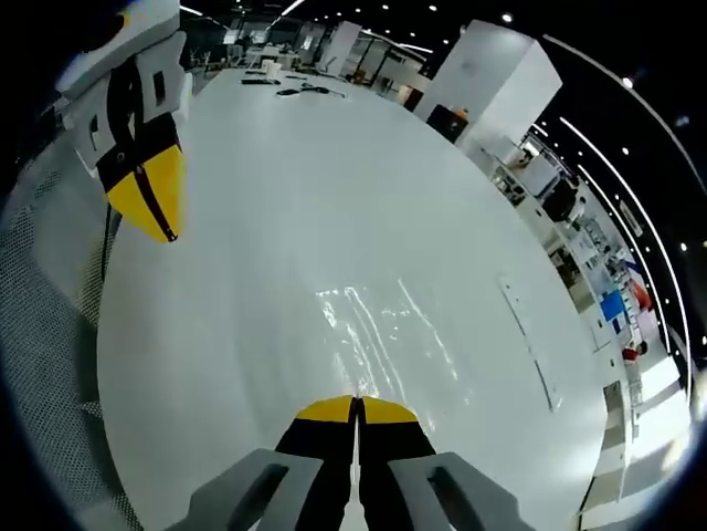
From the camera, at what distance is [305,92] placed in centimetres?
67.4

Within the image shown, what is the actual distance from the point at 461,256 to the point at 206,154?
18.49 inches

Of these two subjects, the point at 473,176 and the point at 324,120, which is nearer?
the point at 324,120

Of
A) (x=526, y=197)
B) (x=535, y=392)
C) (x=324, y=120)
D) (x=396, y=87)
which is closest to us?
(x=535, y=392)

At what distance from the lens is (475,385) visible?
245mm

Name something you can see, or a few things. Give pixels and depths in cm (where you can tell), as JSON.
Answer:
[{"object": "white table", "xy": [287, 200], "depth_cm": 28.7}, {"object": "clear plastic zip bag", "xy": [369, 332]}]

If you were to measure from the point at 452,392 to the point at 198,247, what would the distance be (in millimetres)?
316

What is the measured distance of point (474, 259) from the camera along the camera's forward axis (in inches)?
15.68

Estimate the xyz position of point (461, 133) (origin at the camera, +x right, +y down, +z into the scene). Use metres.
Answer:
(1.110, -1.574, 1.861)

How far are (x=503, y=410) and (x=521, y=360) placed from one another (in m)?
0.118

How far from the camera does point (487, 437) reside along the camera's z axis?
0.687 feet

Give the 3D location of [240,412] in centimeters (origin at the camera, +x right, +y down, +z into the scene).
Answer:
(-8.7, 9.7, 14.6)

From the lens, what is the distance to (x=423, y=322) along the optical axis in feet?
0.868

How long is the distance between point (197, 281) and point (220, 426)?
130 millimetres

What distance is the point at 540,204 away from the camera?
1.568 meters

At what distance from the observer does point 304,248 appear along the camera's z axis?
0.838 feet

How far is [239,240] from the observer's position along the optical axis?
0.226 m

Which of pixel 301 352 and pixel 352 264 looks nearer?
pixel 301 352
